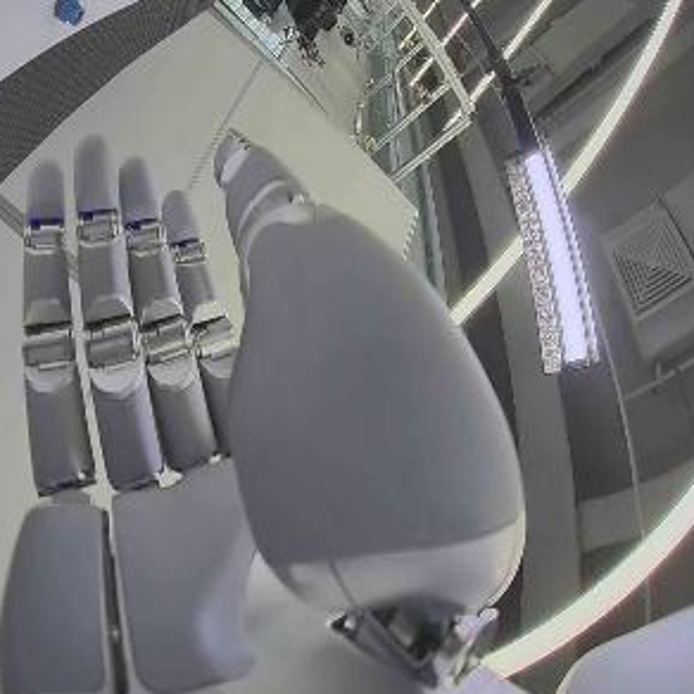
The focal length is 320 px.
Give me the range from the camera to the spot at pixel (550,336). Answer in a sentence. The camera is 58.7 centimeters from the spot at pixel (550,336).
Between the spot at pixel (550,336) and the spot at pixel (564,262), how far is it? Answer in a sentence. It's about 12.2 centimeters.
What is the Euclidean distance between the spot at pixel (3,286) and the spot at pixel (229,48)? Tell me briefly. Just about 118.3 centimeters.
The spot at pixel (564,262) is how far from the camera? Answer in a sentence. The depth is 58.3 centimeters.
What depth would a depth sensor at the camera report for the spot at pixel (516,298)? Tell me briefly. 256.0 centimeters, roughly.
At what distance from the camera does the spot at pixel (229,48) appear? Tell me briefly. 107.2 centimeters.
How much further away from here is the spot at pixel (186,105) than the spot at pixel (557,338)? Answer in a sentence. My estimate is 48.0 centimeters.
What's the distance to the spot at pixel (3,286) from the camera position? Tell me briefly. Around 56.7 centimeters.
